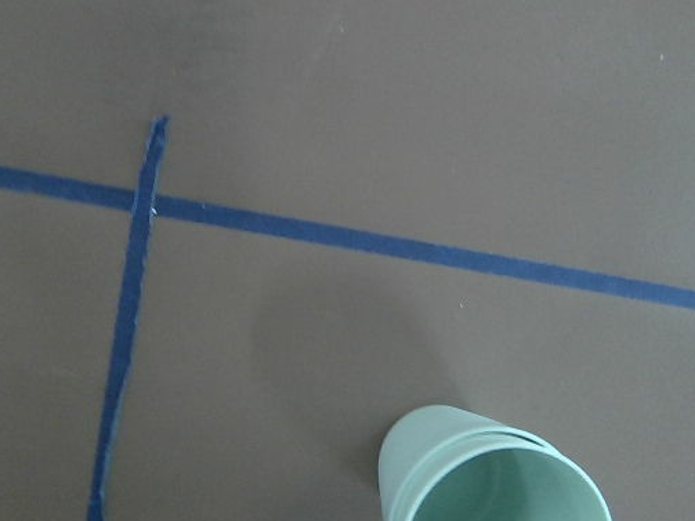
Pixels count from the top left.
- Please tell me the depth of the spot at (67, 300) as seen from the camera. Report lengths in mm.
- 290 millimetres from the camera.
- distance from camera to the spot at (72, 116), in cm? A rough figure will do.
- The spot at (72, 116) sits about 29 centimetres away.
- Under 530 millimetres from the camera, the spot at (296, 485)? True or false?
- true
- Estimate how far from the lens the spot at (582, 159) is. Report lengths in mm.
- About 319 millimetres.
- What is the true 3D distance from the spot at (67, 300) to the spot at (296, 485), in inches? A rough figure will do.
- 5 inches or so.
